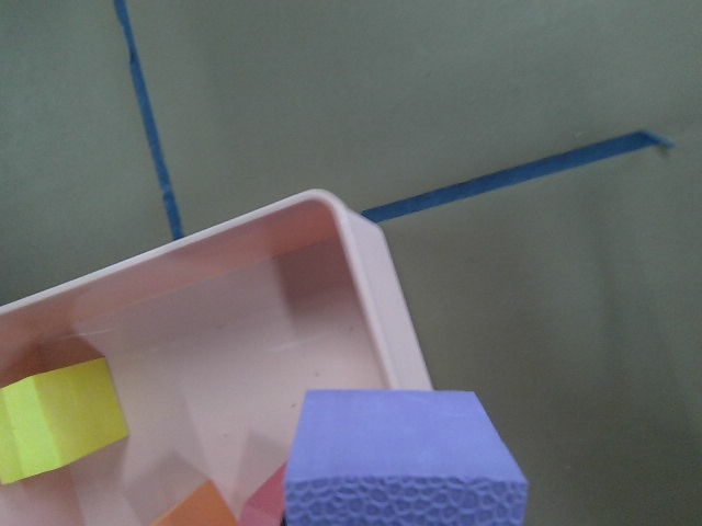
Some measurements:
Could you estimate how far the surface at x=623, y=258 is from the camera? Round it. about 28 centimeters
Measure the surface at x=418, y=132 to the surface at x=314, y=58, straight line. Round it. about 9 centimeters
Where along the depth axis is the surface at x=314, y=58, counting from the camera? Round it. about 33 centimeters
Who is nearer to the camera, the surface at x=203, y=410 or the surface at x=418, y=132? the surface at x=418, y=132
The surface at x=623, y=258 to the surface at x=33, y=249, how far? Round it. about 43 centimeters
I'm wondering how far the surface at x=335, y=129 is from the surface at x=275, y=483. Round it. about 23 centimeters
Tell me which of the surface at x=33, y=249 and the surface at x=275, y=483 sits nearer to the lens. the surface at x=275, y=483
